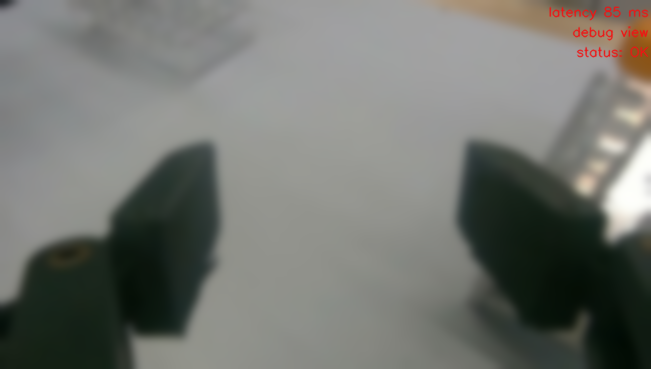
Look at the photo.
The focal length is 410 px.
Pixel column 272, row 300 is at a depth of 19.8 cm.
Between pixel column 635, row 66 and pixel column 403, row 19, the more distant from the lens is pixel column 403, row 19.
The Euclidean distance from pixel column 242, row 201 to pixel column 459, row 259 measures 12.4 cm.
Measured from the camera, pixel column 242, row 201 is 23.9 cm away.
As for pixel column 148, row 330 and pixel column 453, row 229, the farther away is pixel column 453, row 229.
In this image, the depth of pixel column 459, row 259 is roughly 21.1 cm.
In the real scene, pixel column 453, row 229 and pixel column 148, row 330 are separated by 18.1 cm, point to point.
